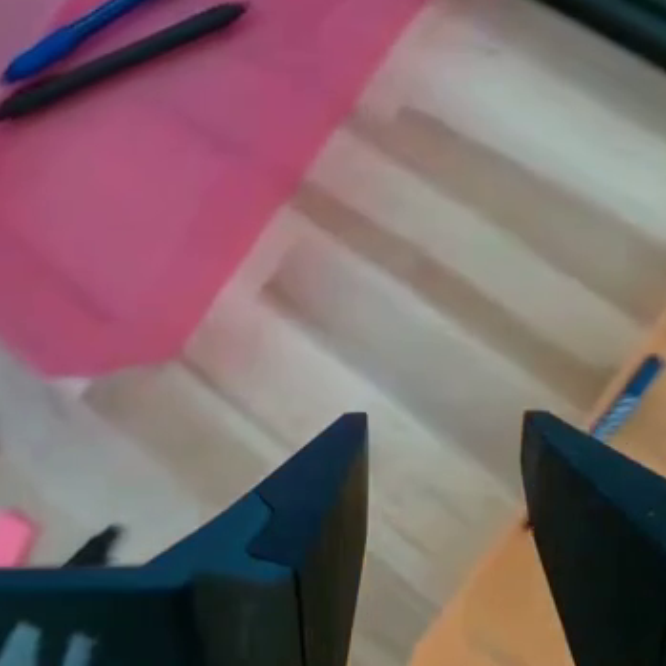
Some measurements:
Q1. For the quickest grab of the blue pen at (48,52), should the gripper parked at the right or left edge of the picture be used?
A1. left

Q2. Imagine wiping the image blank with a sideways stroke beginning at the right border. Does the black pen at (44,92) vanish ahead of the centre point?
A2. no

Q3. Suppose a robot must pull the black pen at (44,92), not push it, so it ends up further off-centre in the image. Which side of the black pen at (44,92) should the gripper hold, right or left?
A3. left

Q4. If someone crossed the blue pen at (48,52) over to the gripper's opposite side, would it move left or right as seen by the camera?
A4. right

